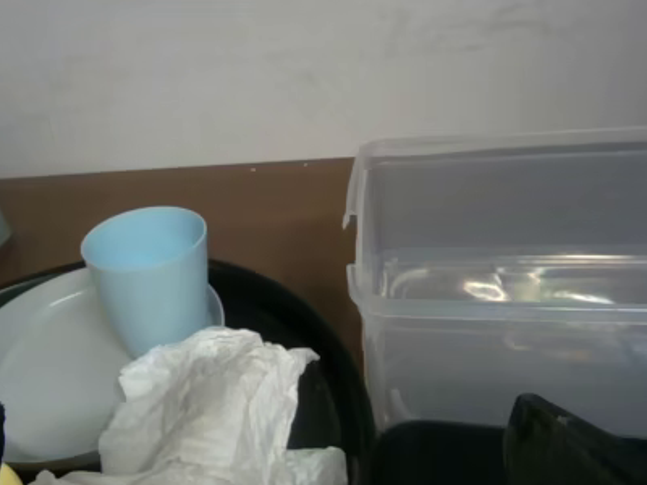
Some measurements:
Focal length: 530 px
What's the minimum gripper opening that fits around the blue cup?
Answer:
approx. 2.6 inches
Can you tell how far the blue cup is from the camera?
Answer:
approx. 11.4 inches
